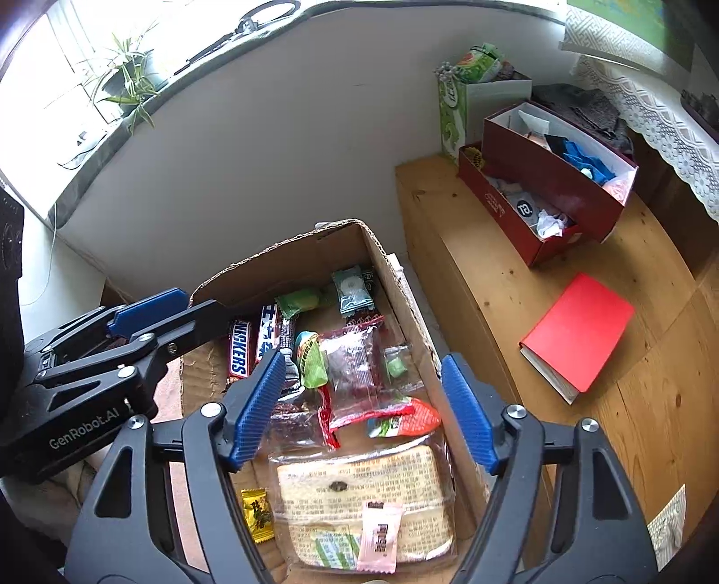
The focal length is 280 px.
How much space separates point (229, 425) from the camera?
6.7 centimetres

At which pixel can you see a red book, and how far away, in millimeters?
(580, 333), 350 millimeters

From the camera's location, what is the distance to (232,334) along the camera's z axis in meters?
0.22

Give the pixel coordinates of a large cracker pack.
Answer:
[364, 503]

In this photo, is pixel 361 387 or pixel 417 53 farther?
pixel 417 53

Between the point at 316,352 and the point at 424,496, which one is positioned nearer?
the point at 424,496

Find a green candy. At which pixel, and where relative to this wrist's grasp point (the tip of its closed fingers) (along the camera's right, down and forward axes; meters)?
[299, 301], offset (-0.052, -0.022, 0.095)

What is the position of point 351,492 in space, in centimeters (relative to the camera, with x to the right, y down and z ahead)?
(-0.6, 12.6, 13.2)

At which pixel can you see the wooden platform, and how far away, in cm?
(494,279), 47.9 cm

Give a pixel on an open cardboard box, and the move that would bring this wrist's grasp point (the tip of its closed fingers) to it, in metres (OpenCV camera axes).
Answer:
(396, 288), offset (0.021, -0.034, 0.042)

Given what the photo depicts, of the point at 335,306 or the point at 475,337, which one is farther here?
the point at 475,337

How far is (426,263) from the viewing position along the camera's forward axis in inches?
29.60

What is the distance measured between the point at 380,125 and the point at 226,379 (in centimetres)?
60.6

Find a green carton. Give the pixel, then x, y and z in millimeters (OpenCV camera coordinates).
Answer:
(454, 112), at (212, -387, 514)

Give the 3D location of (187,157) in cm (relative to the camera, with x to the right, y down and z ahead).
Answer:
(-38.1, -27.9, 47.4)

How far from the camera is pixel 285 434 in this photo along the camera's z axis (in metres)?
0.17

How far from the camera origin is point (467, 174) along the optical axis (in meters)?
0.57

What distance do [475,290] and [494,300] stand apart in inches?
1.64

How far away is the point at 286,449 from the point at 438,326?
2.395 ft

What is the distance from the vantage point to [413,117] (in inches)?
22.60

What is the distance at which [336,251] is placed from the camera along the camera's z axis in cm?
21.9

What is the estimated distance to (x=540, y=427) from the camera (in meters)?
0.06

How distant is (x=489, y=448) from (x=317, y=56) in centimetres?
60.3
